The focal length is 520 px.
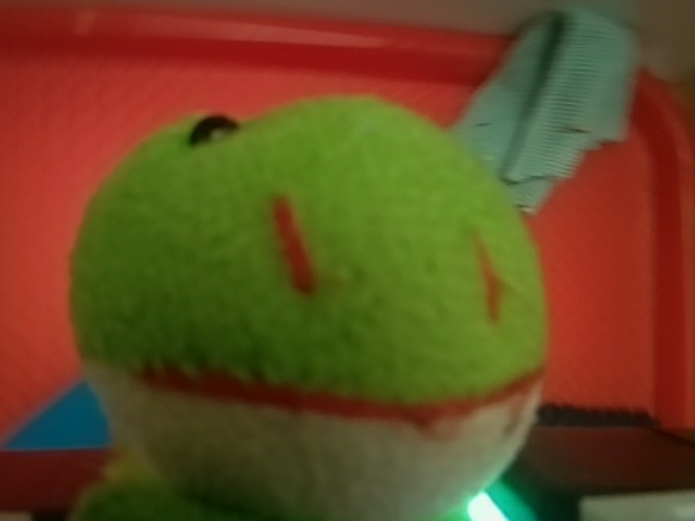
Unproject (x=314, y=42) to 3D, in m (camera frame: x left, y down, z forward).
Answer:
(0.015, -0.105, 0.251)

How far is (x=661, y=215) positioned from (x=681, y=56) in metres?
0.087

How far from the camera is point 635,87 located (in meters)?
0.297

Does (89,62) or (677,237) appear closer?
(89,62)

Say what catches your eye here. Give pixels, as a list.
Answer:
- green animal (310, 333)

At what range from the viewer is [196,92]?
0.243 meters

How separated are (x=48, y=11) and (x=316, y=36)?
12.4 centimetres

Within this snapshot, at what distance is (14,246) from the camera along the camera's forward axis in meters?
0.216

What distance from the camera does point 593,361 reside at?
29.9cm

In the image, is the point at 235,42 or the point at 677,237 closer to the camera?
the point at 235,42

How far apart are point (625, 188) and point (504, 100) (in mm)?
97

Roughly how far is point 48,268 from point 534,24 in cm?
26.0

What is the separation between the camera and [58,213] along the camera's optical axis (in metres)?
0.222

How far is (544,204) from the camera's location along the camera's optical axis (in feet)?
0.963

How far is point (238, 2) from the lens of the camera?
23.9cm

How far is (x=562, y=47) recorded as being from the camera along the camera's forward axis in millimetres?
257

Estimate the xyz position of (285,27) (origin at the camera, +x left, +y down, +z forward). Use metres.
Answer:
(0.029, -0.111, 0.247)
